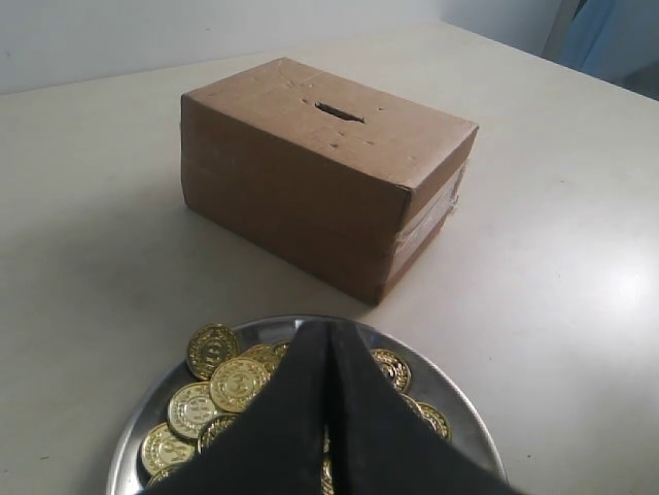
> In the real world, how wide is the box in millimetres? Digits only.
229
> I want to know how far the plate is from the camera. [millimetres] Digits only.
302
